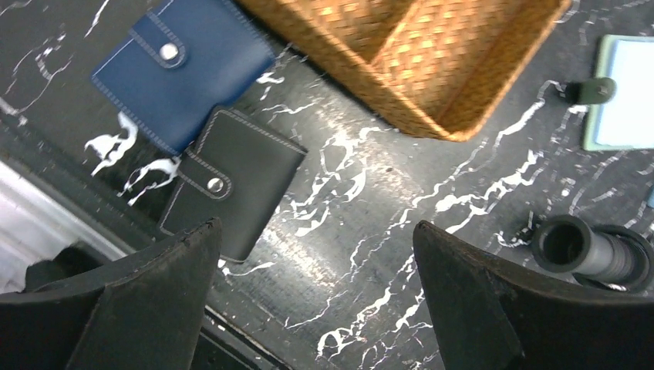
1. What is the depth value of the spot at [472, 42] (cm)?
27.6 cm
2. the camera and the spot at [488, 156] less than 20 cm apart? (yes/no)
No
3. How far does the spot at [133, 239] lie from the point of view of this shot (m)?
0.263 m
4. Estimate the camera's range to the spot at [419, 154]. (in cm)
29.1 cm
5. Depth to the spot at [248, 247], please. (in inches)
10.2 in
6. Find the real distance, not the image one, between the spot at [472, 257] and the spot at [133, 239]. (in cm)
25.5 cm
